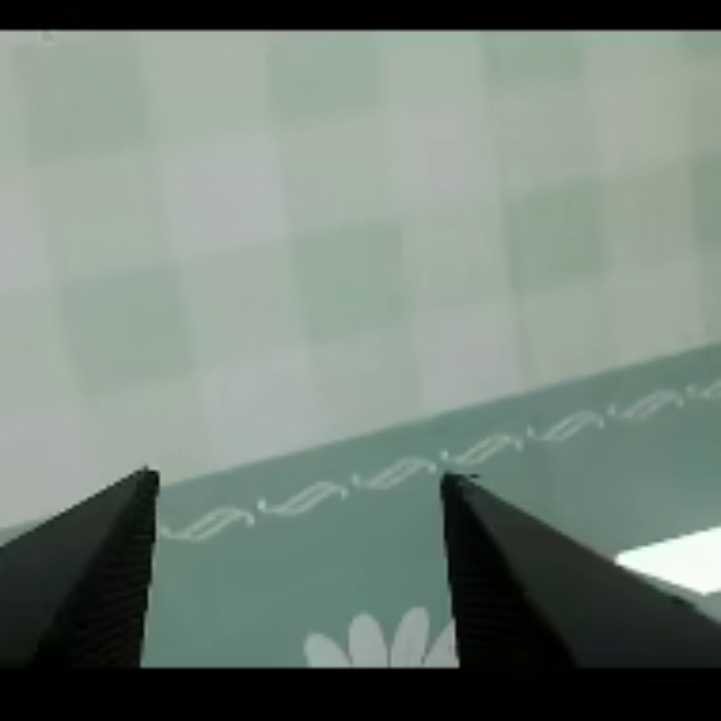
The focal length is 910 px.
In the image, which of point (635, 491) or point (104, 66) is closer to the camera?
point (104, 66)

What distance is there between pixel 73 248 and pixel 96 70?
0.055 metres

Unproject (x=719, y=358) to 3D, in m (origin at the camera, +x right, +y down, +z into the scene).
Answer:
(0.140, -0.001, 0.365)

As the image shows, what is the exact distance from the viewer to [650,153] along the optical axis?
34.2cm

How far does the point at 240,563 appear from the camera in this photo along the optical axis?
1.047ft

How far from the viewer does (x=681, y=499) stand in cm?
37.0

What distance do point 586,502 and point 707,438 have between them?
0.188ft

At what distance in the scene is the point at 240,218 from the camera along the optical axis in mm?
299

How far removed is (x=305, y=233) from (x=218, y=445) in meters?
0.078

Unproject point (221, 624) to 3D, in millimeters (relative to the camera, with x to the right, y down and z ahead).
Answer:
(-49, 94, 322)

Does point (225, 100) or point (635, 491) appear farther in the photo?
point (635, 491)

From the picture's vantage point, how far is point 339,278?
12.29 inches

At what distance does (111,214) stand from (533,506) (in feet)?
0.618

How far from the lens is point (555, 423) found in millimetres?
348

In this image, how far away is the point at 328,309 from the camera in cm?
31.3

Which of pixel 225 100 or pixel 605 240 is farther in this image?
pixel 605 240

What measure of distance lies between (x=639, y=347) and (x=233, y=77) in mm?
181

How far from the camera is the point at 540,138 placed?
1.075 ft

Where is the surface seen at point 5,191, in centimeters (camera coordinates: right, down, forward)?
(-10.9, -5.2, 27.5)

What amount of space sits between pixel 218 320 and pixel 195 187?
44mm

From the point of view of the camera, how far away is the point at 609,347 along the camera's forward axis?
0.349 metres
